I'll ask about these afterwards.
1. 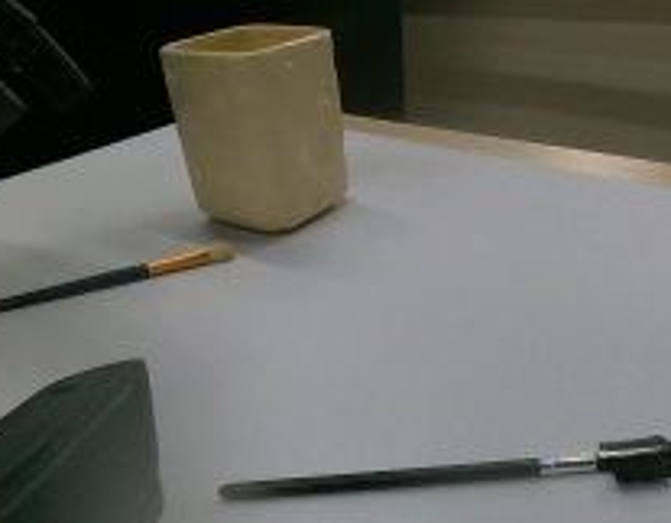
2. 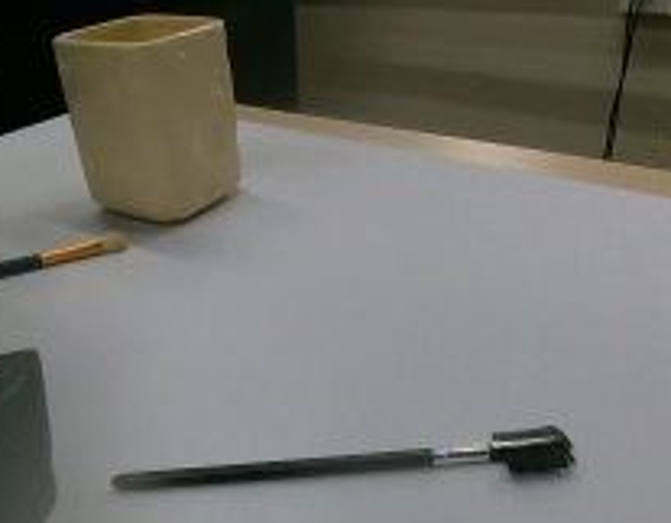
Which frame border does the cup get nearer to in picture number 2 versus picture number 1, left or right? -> Left
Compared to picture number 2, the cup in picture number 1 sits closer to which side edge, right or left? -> Right
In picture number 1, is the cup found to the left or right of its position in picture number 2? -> Right
